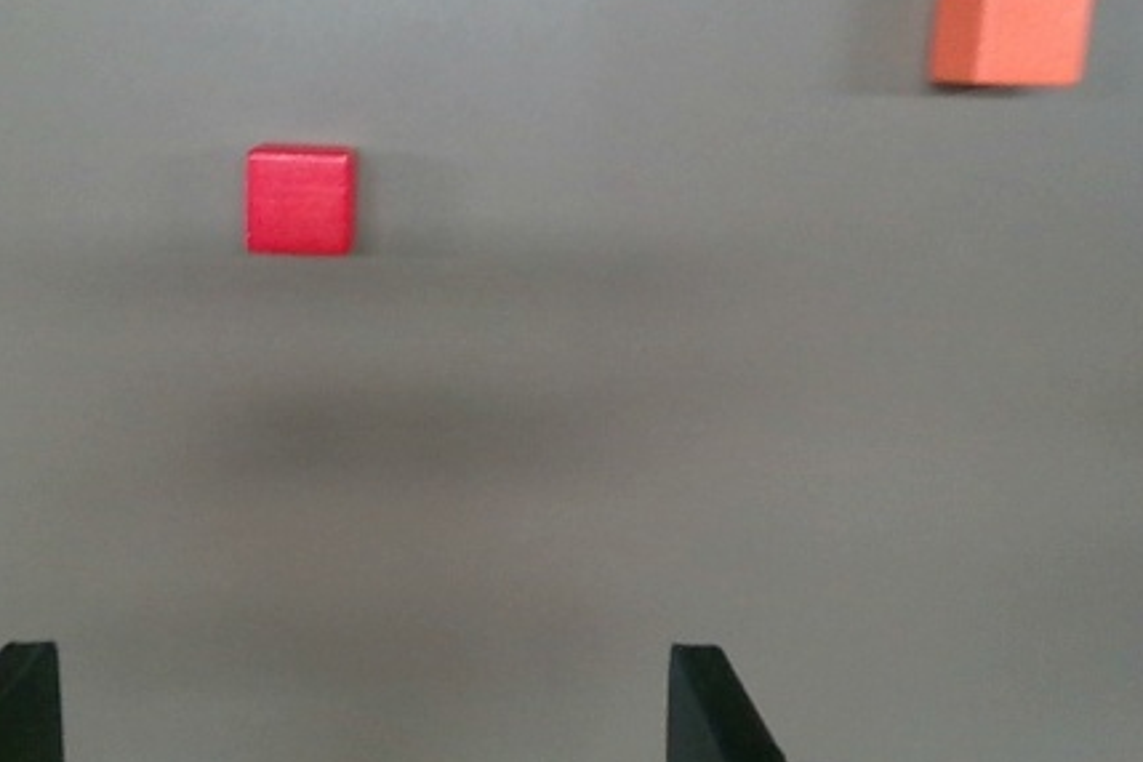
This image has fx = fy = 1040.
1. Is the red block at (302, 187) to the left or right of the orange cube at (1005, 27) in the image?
left
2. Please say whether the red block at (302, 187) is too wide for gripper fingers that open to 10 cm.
no
